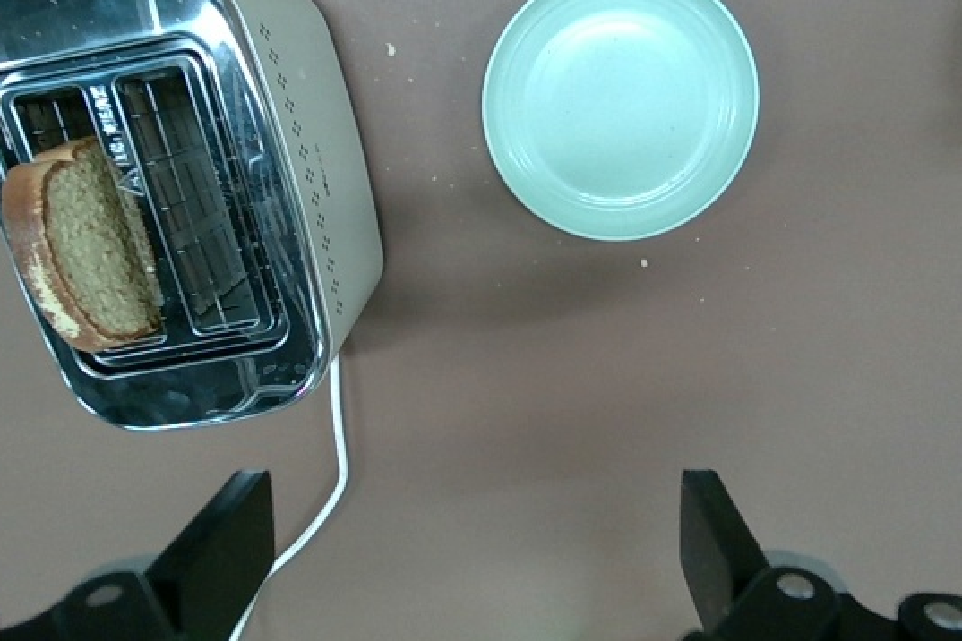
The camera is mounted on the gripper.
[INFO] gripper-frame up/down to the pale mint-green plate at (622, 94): 13 centimeters up
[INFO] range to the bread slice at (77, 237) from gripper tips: 28 centimeters
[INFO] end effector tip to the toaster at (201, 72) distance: 26 centimeters
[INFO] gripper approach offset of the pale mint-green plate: 36 centimeters
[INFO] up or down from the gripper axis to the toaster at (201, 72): up
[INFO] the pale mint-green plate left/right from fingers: 8 centimeters right
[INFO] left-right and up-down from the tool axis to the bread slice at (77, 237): 21 centimeters left, 4 centimeters up
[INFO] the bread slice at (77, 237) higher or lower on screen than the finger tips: higher
